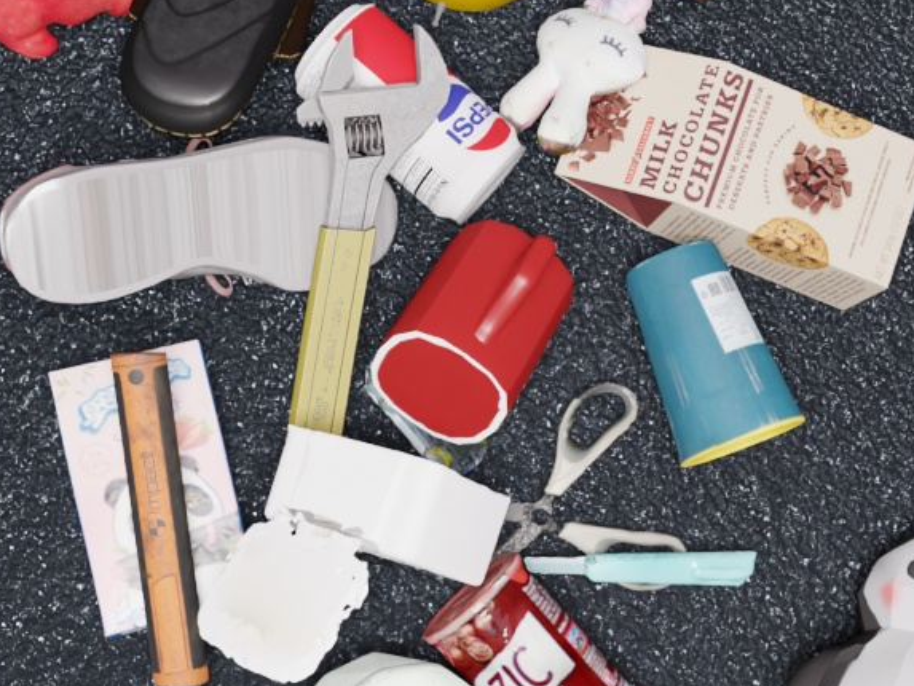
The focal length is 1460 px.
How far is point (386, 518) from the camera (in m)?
0.722
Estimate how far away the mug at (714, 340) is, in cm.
87.9
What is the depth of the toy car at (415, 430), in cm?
86.5
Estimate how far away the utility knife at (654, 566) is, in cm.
86.4
